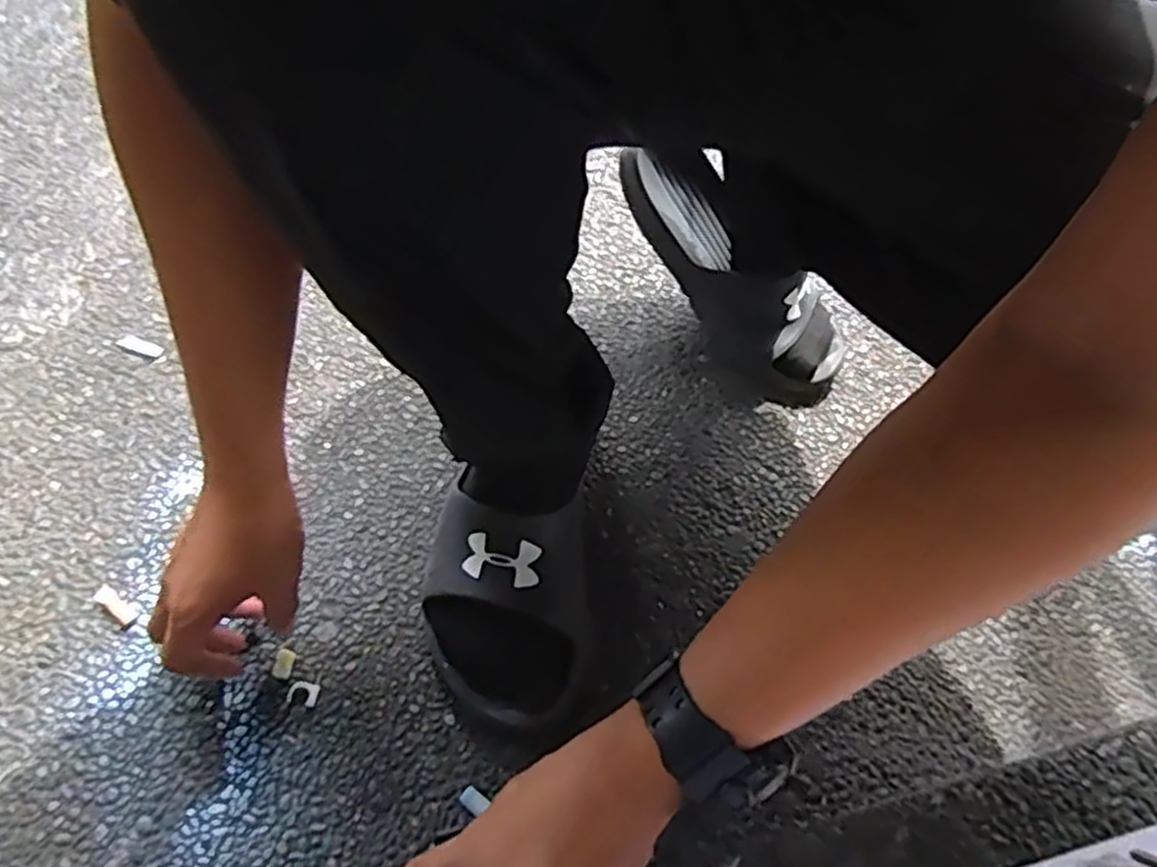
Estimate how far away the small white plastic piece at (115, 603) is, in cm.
55.7
